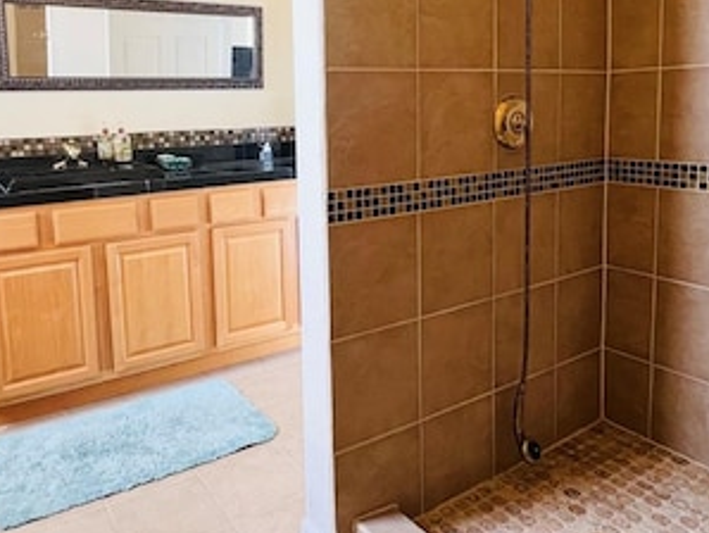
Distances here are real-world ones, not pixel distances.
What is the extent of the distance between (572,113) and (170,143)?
188cm

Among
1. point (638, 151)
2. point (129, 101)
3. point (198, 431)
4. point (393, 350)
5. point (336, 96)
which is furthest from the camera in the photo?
point (129, 101)

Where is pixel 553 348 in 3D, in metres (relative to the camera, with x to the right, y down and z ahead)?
(0.60, 0.23, 2.01)

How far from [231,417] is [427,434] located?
0.94m

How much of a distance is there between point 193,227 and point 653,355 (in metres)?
1.73

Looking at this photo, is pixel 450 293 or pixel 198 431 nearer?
pixel 450 293

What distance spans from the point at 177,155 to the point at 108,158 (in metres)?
0.33

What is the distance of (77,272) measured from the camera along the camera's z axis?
2.33 m

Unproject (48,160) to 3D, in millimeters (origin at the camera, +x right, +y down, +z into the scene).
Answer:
(-1364, -481, 2604)

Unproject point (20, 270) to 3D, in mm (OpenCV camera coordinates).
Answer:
(-1235, 0, 2212)

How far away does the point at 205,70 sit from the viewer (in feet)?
9.50

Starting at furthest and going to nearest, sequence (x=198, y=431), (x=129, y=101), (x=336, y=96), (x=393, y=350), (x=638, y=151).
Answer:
1. (x=129, y=101)
2. (x=198, y=431)
3. (x=638, y=151)
4. (x=393, y=350)
5. (x=336, y=96)

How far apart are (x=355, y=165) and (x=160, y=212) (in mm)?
1298

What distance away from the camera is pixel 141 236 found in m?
2.45

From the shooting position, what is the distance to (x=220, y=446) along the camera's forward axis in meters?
2.22

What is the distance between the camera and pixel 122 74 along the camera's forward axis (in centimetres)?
270

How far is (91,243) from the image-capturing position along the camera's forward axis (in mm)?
2339

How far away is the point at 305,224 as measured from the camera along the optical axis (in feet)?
4.96

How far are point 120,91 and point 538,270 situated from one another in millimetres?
2002

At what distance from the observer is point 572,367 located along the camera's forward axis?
208 centimetres

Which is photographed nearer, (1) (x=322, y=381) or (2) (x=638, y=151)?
(1) (x=322, y=381)

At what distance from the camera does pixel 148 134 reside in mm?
2830
